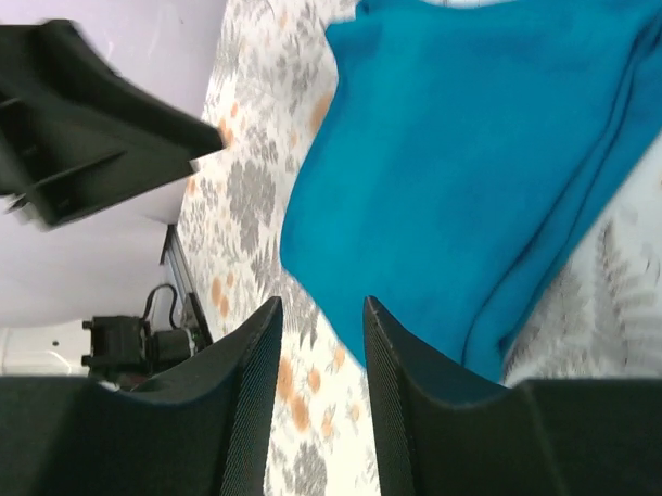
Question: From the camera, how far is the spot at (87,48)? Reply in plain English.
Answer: The estimated depth of the spot at (87,48) from the camera is 0.242 meters.

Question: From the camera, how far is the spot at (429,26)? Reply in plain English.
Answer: The estimated depth of the spot at (429,26) from the camera is 0.242 meters.

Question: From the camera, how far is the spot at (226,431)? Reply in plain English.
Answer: The estimated depth of the spot at (226,431) from the camera is 0.071 meters.

